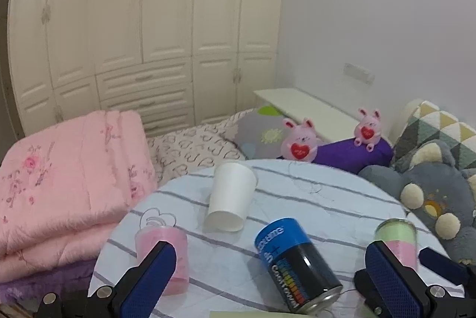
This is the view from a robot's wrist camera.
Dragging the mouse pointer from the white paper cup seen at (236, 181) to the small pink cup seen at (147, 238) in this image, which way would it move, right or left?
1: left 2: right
1
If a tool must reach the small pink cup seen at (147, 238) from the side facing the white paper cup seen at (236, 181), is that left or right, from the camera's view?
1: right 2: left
1
